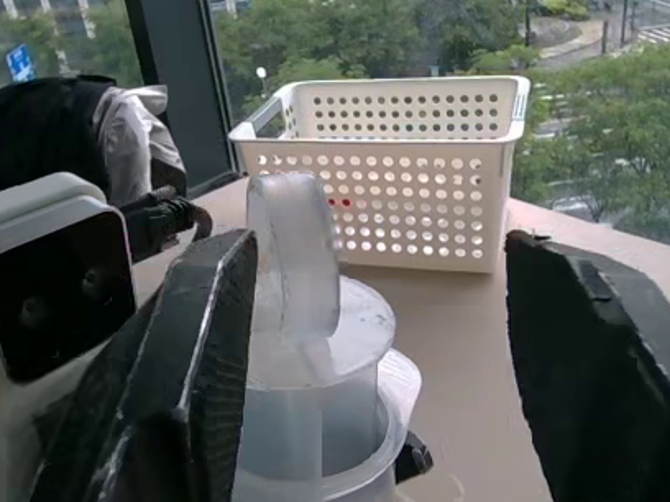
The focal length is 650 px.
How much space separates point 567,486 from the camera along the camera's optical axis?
0.08 m

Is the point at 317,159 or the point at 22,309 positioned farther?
the point at 317,159

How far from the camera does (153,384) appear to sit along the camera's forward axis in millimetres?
62

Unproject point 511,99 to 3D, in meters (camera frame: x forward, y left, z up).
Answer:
(0.584, -0.157, 0.136)

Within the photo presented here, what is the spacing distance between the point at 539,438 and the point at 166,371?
5.3cm

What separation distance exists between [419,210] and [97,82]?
0.68m

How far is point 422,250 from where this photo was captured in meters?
0.56

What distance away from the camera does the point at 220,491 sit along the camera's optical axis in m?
0.07

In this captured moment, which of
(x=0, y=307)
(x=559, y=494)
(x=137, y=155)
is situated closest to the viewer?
(x=559, y=494)

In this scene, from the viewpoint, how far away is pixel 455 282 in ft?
1.81

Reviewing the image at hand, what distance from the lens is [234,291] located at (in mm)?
86

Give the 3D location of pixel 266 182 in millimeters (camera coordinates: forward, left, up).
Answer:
(178, 19, 19)

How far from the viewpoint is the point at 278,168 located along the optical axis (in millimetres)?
558

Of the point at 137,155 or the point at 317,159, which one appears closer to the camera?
the point at 317,159

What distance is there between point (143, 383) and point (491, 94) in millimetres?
574

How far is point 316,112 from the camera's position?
656 mm

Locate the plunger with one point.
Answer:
(293, 263)
